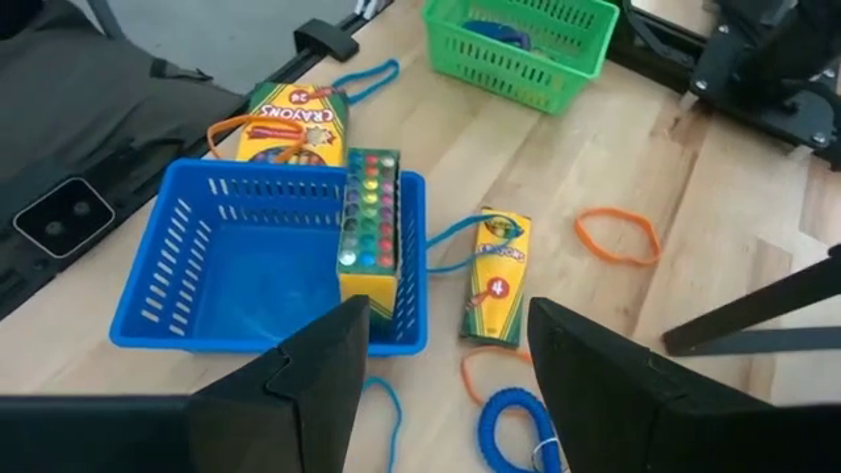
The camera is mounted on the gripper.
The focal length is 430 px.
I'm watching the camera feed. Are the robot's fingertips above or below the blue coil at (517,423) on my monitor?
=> above
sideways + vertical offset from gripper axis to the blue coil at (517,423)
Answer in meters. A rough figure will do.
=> 0.05m right; 0.14m down
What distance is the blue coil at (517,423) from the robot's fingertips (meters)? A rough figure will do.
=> 0.18m
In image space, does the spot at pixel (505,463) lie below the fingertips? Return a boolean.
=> true
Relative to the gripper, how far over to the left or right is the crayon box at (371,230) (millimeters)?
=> 31mm left
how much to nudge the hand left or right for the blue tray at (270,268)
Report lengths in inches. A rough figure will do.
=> 4in left
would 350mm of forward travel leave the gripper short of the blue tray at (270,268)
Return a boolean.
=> false
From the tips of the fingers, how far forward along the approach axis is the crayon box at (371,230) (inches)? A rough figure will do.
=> 3in
